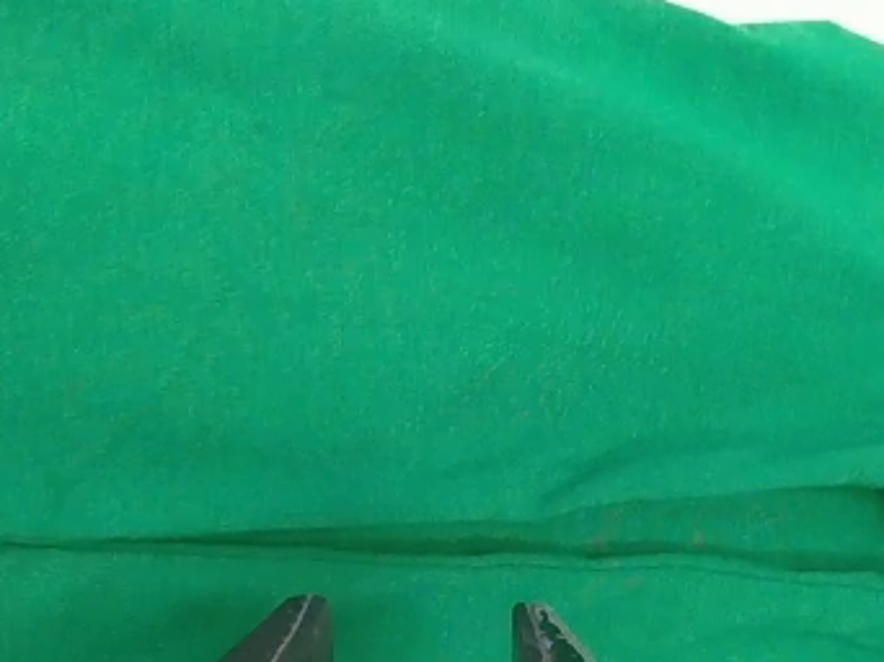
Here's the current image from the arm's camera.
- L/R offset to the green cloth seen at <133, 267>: 0.047 m to the left
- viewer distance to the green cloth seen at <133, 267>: 0.165 m
